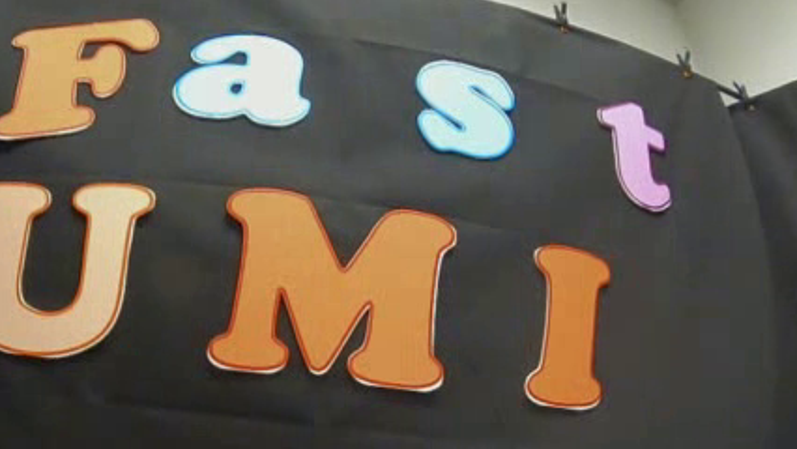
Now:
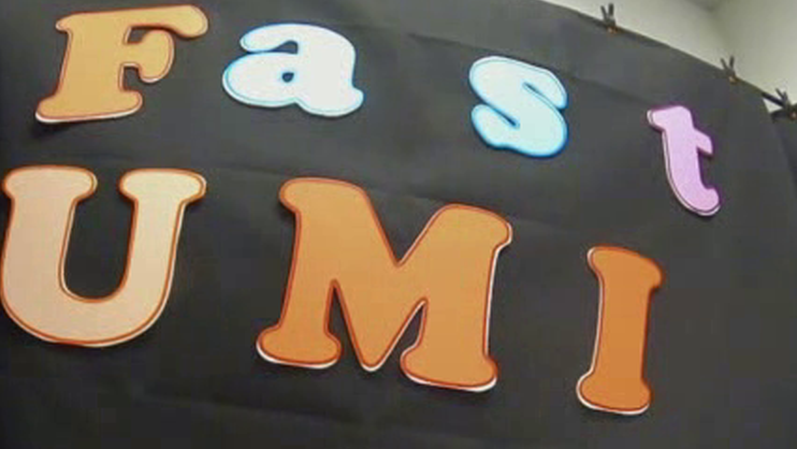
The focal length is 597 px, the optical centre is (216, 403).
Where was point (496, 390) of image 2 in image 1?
[443, 390]
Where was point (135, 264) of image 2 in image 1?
[89, 277]
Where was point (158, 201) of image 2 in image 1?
[110, 215]
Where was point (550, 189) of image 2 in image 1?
[496, 191]
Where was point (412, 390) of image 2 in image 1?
[360, 392]
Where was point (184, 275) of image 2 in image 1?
[136, 287]
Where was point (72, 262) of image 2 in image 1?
[28, 276]
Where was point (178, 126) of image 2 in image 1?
[130, 140]
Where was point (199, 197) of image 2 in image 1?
[149, 210]
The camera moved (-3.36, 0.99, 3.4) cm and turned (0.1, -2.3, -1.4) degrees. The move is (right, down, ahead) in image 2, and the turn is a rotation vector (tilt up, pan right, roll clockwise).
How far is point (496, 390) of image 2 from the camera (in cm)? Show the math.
Same point in image 1: (443, 390)
Lens distortion: too large to triangulate
Estimated depth ≈ 82.7 cm
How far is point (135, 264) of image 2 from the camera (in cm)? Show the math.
Same point in image 1: (89, 277)
Lens distortion: too large to triangulate
Estimated depth ≈ 83.8 cm
